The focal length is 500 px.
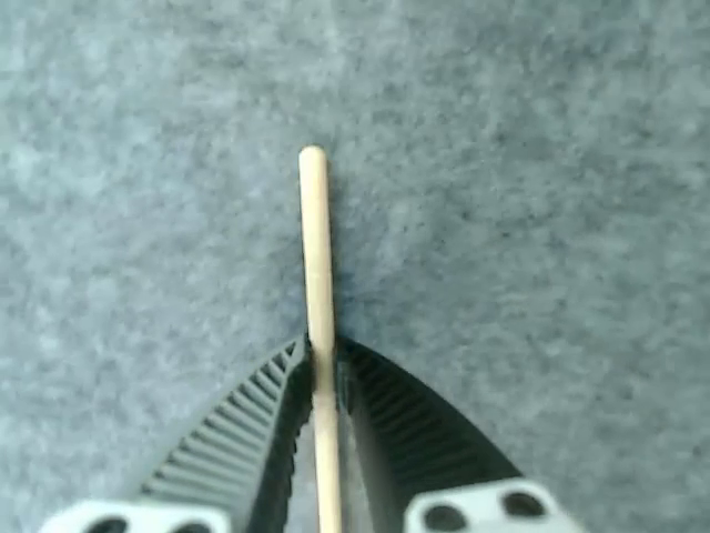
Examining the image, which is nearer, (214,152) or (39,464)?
(214,152)

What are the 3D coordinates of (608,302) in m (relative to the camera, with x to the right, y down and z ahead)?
(0.062, 0.008, 0.122)

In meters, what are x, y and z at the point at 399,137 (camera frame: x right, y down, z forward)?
(0.011, -0.029, 0.112)

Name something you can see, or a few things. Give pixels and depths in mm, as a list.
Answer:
- grey mat (533, 167): 113 mm

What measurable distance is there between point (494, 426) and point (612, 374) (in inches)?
1.29

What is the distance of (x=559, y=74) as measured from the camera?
0.107 meters

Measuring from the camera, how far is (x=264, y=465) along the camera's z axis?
85 mm

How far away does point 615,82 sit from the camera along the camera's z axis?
107mm

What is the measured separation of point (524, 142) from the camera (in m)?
0.112

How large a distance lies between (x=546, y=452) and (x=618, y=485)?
0.076 feet

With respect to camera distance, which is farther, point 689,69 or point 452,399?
point 452,399

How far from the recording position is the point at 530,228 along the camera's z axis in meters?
0.117

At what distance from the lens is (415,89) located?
4.30 inches

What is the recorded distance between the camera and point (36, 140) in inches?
4.53

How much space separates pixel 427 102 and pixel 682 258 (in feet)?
0.231

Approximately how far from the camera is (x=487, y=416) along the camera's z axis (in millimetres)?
132

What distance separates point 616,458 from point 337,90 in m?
0.119
